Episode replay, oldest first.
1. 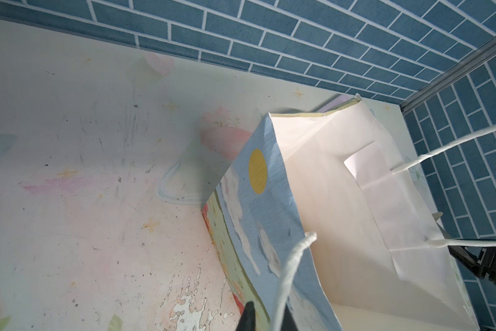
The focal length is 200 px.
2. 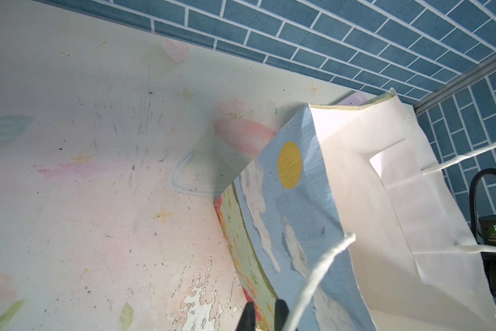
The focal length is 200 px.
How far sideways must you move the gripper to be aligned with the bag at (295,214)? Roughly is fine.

right: 1 in

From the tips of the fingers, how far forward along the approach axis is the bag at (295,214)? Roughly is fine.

3 in

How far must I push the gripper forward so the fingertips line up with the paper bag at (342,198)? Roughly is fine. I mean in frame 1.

6 in

